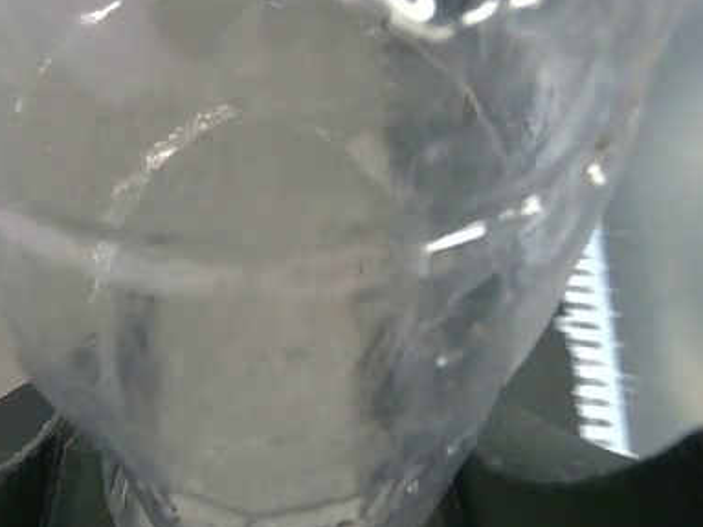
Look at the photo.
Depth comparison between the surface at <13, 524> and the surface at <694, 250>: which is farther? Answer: the surface at <694, 250>
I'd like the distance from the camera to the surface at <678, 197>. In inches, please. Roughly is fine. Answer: 19 in
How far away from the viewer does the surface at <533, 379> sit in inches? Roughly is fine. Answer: 16 in
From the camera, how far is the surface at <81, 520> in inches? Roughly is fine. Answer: 3 in
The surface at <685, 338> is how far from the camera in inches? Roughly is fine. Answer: 17 in
